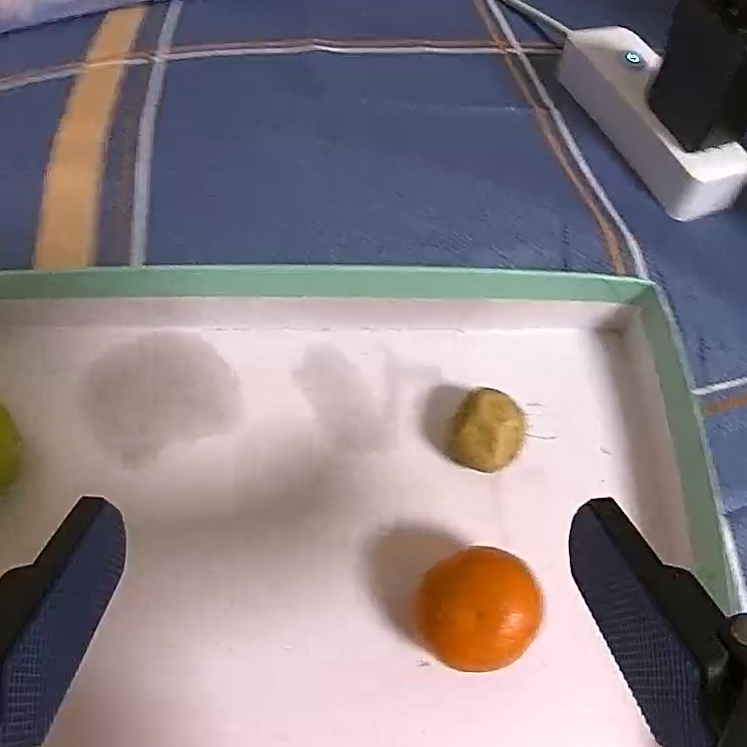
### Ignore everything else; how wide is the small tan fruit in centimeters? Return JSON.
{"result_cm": 2.3}

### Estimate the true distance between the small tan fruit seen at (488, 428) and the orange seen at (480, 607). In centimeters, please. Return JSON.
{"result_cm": 5.5}

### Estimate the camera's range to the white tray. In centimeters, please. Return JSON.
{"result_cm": 19.9}

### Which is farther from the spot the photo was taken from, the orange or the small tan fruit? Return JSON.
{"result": "small tan fruit"}

